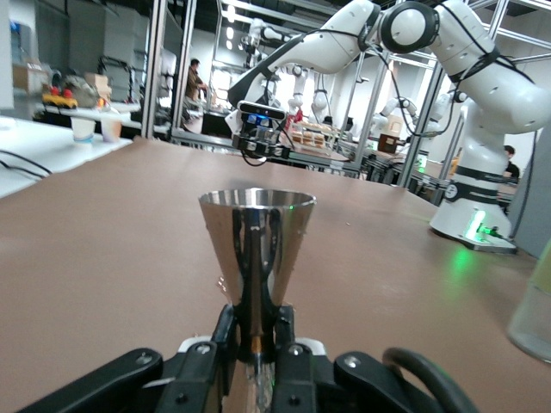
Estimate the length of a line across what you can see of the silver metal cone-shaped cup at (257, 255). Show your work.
True size: about 7.3 cm
Edges: (257, 188), (257, 354)
Size in the image = 354 - 188 = 166 px
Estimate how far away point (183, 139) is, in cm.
188.1
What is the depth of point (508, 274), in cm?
70.5
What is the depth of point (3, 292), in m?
0.336
